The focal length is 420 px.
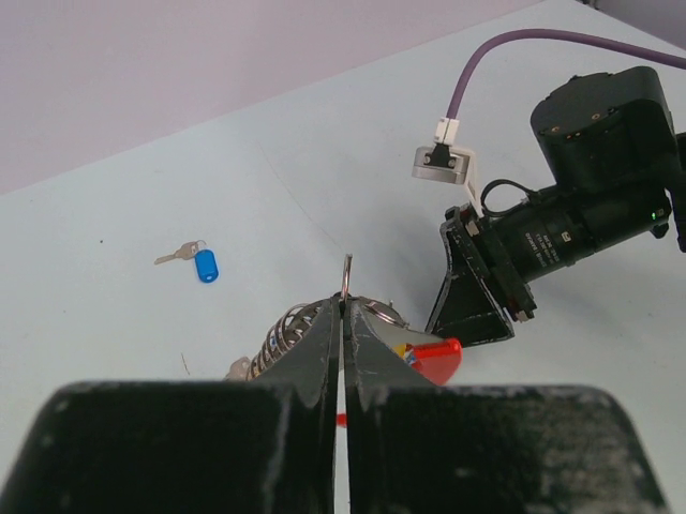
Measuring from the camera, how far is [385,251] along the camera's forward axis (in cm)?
47.6

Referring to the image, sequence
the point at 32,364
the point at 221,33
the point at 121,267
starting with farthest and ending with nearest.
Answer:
the point at 221,33, the point at 121,267, the point at 32,364

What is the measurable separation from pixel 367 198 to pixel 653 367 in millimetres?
342

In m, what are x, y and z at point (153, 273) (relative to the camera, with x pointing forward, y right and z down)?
(0.485, -0.224, 0.016)

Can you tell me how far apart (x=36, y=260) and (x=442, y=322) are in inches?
19.44

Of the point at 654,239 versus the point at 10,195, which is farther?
the point at 10,195

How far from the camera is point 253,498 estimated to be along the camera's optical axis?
0.03 meters

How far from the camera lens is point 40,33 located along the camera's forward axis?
48.2 cm

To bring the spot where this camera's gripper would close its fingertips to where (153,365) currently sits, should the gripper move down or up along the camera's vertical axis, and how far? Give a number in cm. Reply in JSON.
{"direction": "down", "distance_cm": 8.8}

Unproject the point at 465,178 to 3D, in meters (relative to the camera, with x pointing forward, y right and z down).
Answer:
(0.306, 0.087, -0.060)

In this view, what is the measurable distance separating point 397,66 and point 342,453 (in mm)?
701

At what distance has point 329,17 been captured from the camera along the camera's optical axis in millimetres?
620

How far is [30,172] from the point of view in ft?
1.93

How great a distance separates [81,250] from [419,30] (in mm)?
617

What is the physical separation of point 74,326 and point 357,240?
0.33 metres

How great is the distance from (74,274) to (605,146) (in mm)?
544

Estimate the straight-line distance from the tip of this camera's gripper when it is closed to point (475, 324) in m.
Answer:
0.21

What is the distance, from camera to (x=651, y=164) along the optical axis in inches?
9.73

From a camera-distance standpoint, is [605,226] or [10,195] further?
[10,195]

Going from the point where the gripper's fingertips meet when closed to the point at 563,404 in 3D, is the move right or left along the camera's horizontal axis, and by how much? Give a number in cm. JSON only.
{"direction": "right", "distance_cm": 1.9}

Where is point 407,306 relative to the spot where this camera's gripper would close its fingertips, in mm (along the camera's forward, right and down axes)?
(282, 65, 30)

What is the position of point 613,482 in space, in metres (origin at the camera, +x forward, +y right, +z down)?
(0.030, 0.019, 0.016)

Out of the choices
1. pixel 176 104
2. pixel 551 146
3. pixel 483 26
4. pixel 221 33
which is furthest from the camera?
pixel 483 26

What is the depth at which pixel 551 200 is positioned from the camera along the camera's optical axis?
0.958ft

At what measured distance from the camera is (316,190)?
54.2cm

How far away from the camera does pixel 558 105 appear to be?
25.9 centimetres
